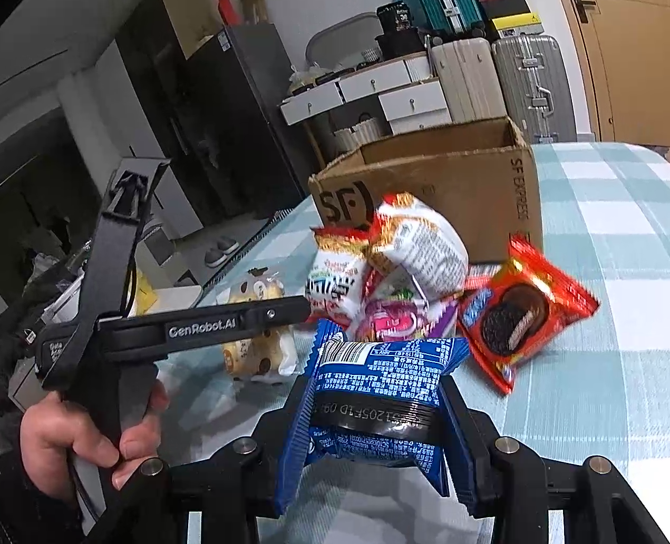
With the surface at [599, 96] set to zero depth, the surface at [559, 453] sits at -1.199 metres.
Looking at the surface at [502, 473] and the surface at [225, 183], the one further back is the surface at [225, 183].
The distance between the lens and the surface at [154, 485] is 0.054 metres.
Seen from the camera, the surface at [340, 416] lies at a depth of 0.099 metres.
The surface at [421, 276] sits 0.188 metres from the camera.
